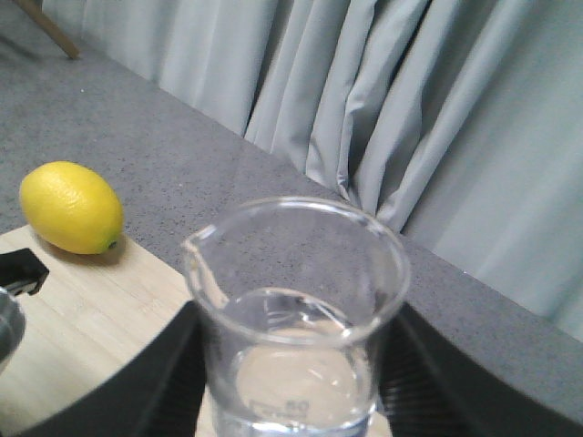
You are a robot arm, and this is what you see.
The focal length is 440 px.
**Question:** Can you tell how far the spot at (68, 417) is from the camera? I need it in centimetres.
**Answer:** I'd estimate 6.7 cm.

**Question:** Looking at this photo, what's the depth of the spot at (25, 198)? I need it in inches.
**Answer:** Its depth is about 13.5 in.

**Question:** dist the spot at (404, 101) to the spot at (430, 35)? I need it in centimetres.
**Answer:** About 7.9 cm apart.

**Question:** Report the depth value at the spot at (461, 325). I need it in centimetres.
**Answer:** It's roughly 51.2 cm from the lens.

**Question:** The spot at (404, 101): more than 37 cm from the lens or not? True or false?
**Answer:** True.

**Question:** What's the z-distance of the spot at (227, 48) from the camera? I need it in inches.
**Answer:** It's about 27.0 in away.

